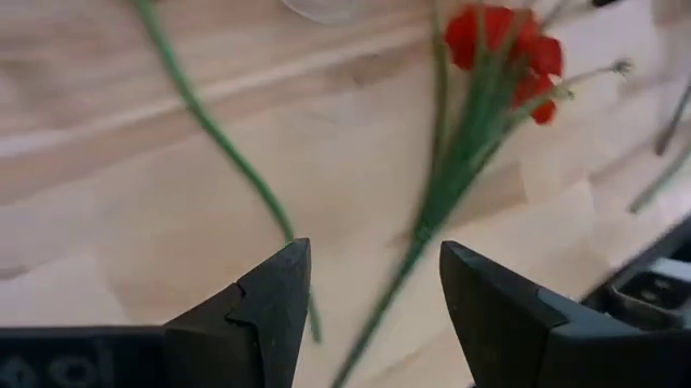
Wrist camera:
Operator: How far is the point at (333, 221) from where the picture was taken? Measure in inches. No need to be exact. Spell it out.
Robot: Seven inches
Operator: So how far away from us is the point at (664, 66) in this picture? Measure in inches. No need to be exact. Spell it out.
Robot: Twelve inches
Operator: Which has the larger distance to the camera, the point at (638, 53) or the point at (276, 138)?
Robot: The point at (638, 53)
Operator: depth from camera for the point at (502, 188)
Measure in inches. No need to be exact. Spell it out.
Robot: Nine inches
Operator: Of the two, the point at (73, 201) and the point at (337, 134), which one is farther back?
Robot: The point at (337, 134)
